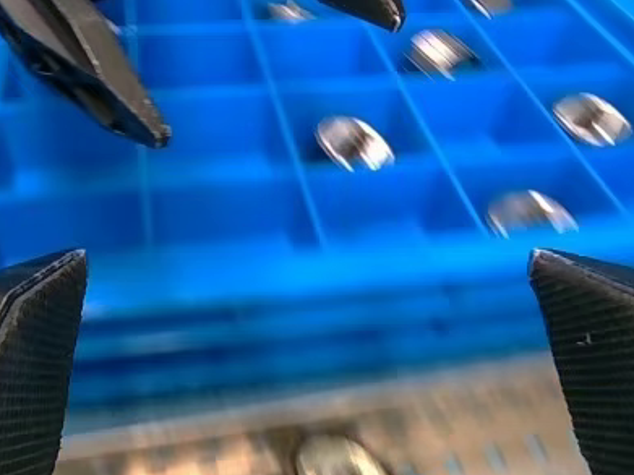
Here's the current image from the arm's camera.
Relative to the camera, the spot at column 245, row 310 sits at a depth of 0.166 m.
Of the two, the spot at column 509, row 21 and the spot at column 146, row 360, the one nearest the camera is the spot at column 146, row 360.
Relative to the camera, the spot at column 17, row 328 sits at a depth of 0.070 m.
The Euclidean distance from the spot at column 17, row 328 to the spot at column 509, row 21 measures 0.298 m.
